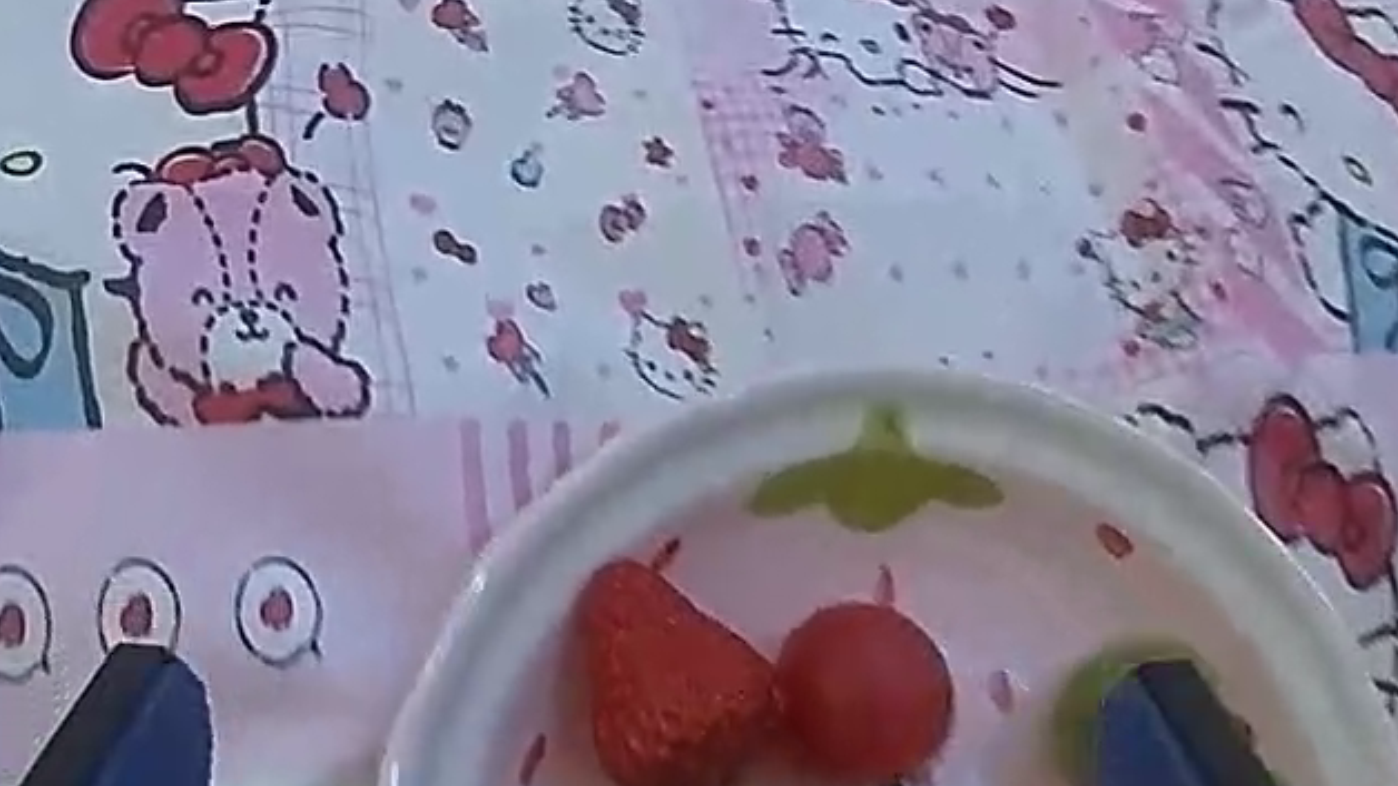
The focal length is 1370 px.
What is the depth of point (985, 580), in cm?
26.1
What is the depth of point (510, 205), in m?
0.27
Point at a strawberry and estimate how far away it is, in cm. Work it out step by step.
Pixel: (668, 693)
Edges: (570, 626), (744, 765)
Apparent span = √((744 - 570)² + (765 - 626)²) = 223 px
Actual span ≈ 3.7 cm
Distance from the camera = focal length · actual span / apparent span = 1370 · 3.7 / 223 = 22.7 cm
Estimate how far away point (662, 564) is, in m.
0.24
